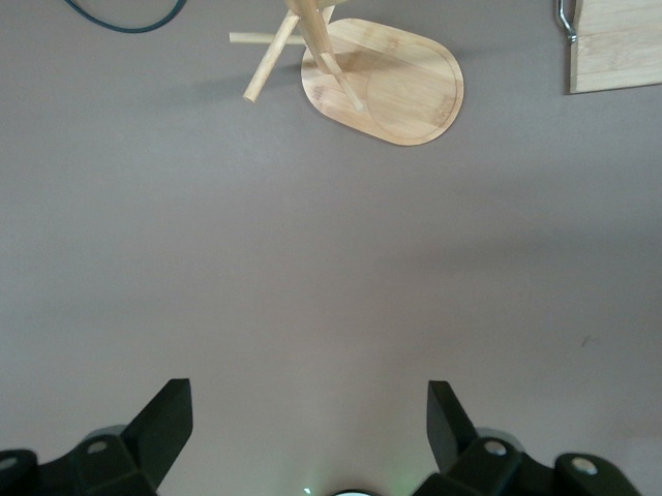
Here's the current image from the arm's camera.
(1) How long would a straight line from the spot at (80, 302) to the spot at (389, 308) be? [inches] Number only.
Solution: 19.5
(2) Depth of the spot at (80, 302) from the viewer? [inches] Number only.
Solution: 25.3
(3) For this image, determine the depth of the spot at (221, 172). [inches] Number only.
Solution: 22.8
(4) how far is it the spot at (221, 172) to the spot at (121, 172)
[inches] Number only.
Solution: 6.0
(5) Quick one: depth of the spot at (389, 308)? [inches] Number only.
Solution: 24.0
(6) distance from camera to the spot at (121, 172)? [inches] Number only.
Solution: 23.2
